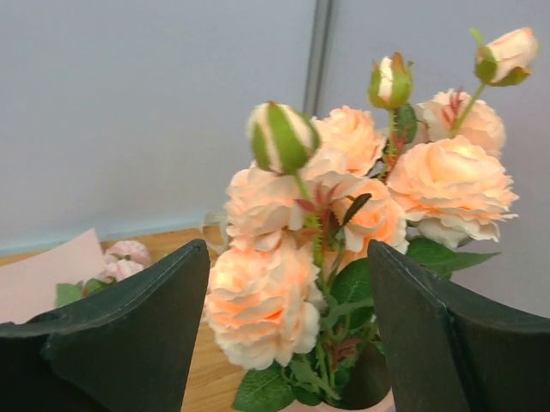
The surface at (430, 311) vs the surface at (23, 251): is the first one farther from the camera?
nope
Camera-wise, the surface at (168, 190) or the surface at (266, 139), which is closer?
the surface at (266, 139)
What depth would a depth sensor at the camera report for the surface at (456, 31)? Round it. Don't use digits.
thirty-six centimetres
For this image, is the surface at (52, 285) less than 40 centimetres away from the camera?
nope
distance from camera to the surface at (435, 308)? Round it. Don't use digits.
eight centimetres
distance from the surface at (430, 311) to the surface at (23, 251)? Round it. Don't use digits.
eighty centimetres
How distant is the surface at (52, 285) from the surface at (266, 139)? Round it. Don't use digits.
sixty-four centimetres
